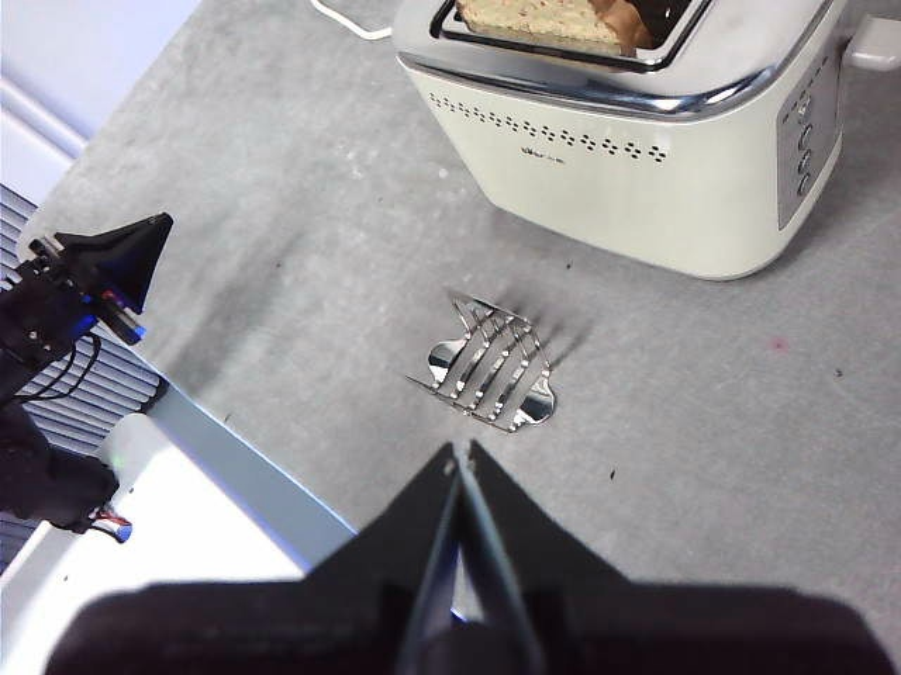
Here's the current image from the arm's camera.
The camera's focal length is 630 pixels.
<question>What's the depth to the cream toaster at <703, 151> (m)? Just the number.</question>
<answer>0.308</answer>
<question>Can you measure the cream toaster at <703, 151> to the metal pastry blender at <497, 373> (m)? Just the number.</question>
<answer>0.221</answer>
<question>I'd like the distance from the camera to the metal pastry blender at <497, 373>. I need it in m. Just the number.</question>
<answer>0.472</answer>
